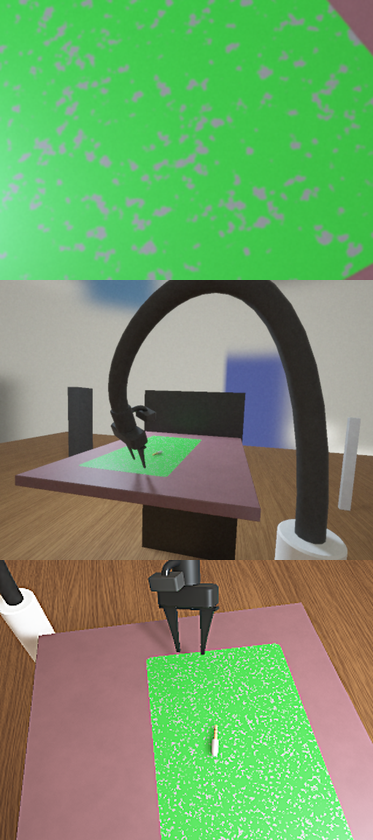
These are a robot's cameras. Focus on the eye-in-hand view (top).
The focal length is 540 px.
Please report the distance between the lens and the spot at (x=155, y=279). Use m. 0.164 m
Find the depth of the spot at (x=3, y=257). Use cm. 17.9 cm
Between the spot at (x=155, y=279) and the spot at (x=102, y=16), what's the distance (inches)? 3.9 in
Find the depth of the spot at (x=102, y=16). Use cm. 20.5 cm
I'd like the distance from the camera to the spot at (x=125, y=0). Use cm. 20.4 cm
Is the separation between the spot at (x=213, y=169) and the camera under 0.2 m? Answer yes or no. yes
